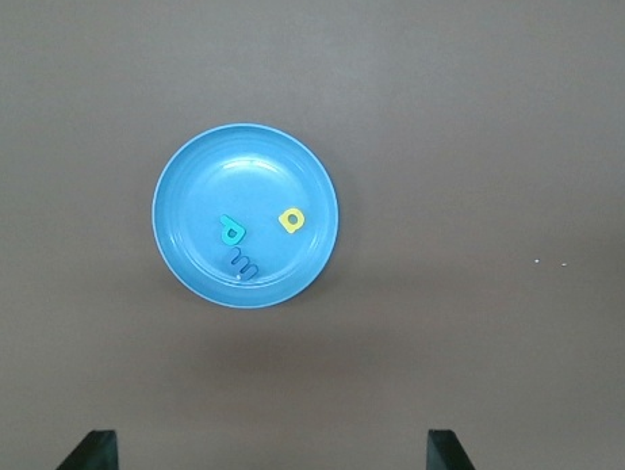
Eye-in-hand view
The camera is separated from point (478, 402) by 62 cm.
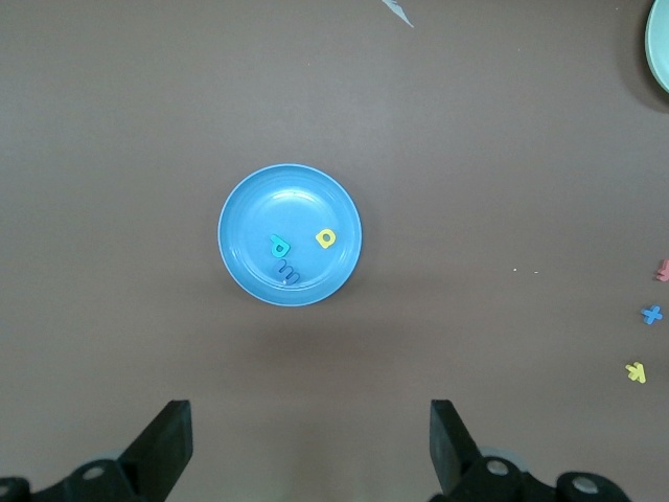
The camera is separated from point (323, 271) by 58 cm.
